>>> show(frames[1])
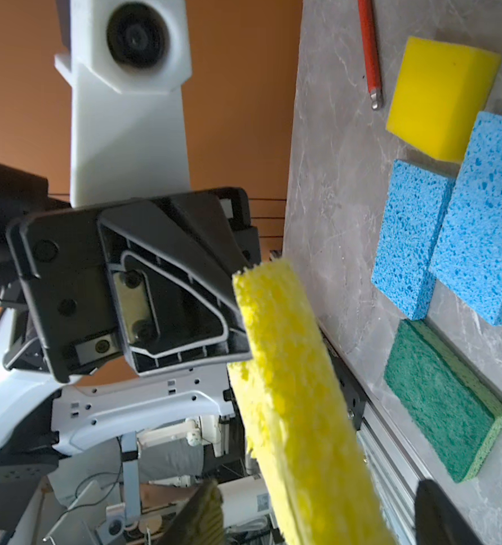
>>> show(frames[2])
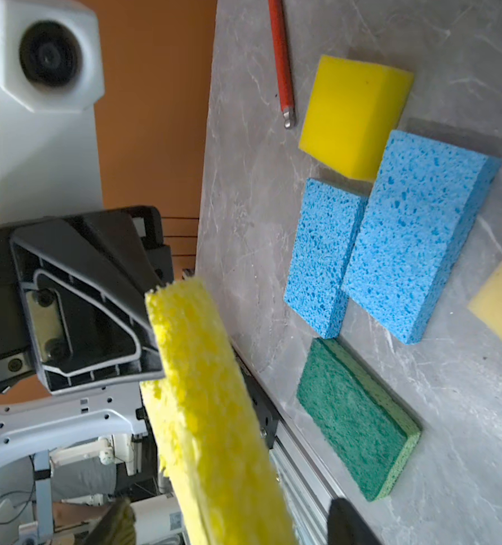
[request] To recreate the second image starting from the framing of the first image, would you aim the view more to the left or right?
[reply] right
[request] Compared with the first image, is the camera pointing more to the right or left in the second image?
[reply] right
